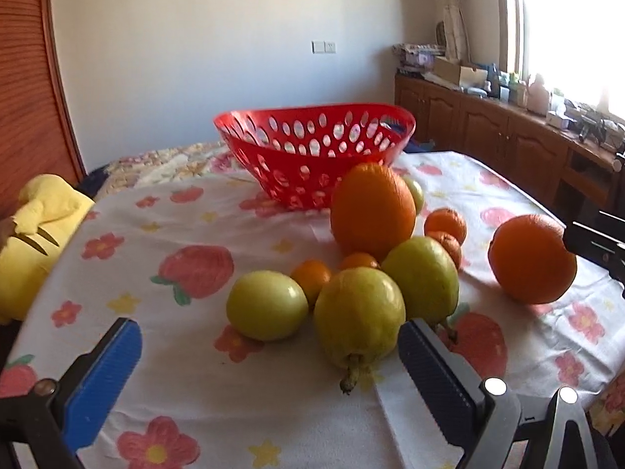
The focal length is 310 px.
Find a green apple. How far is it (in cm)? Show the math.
Location: (267, 303)
Edge pixels: (230, 291), (303, 320)
Size in the image = √((303 − 230)² + (320 − 291)²) = 79 px
Real size ≈ 5.2 cm
Depth = focal length × real size / size in the image = 310 × 5.2 / 79 = 20.4 cm
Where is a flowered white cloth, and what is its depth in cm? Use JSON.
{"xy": [228, 438], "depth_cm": 15.2}
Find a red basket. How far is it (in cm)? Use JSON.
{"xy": [303, 162], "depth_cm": 27.6}
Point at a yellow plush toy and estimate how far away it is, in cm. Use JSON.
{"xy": [13, 265], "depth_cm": 39.0}
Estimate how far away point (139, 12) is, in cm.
149.0
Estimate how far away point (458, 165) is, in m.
0.462
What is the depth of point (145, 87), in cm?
181.9
